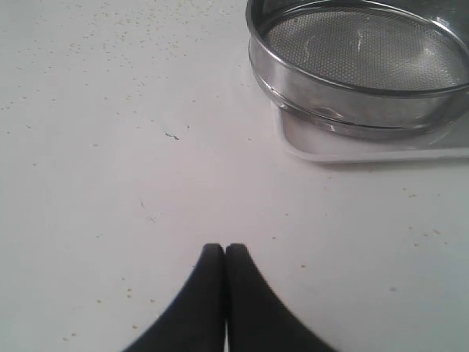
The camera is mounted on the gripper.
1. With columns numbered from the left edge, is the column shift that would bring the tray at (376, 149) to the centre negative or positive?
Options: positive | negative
negative
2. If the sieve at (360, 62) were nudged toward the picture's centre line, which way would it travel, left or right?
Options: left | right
left
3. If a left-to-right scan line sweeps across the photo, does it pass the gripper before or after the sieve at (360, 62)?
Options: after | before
before
